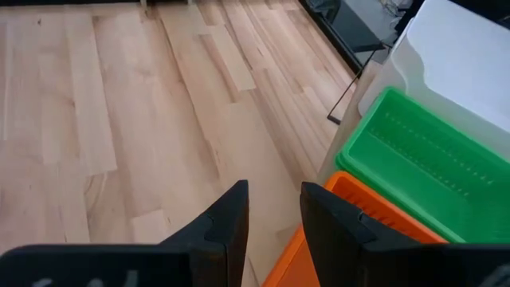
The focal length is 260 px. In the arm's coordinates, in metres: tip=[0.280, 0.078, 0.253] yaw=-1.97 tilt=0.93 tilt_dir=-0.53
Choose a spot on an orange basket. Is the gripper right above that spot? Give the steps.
Orange basket: pixel (363, 198)
Spot straight below the gripper: (225, 269)
Error right in the picture ≈ 0.082 m
Error up in the picture ≈ 0.026 m
Picture right, in the arm's axes = (cos(yaw), sin(yaw)) = (cos(-1.97), sin(-1.97)) = (-0.389, -0.921)
Picture up, in the arm's axes = (-sin(yaw), cos(yaw)) = (0.921, -0.389)
Move = error right × picture right + error up × picture up = 0.082 × (-0.389, -0.921) + 0.026 × (0.921, -0.389) = (-0.008, -0.086) m
Goal = tip + move = (0.280, 0.078) + (-0.008, -0.086) = (0.272, -0.008) m
Distance to move = √((-0.008)² + (-0.086)²) = 0.086 m
Lined up (within 0.02 m)? 0.086 ≥ 0.02, so no
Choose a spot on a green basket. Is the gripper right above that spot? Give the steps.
Green basket: pixel (429, 168)
Spot straight below the gripper: (225, 269)
Error right in the picture ≈ 0.197 m
Error up in the picture ≈ 0.082 m
Picture right, in the arm's axes = (cos(yaw), sin(yaw)) = (cos(-1.97), sin(-1.97)) = (-0.389, -0.921)
Picture up, in the arm's axes = (-sin(yaw), cos(yaw)) = (0.921, -0.389)
Move = error right × picture right + error up × picture up = 0.197 × (-0.389, -0.921) + 0.082 × (0.921, -0.389) = (-0.001, -0.213) m
Goal = tip + move = (0.280, 0.078) + (-0.001, -0.213) = (0.279, -0.135) m
Distance to move = √((-0.001)² + (-0.213)²) = 0.213 m
Lined up (within 0.02 m)? 0.213 ≥ 0.02, so no
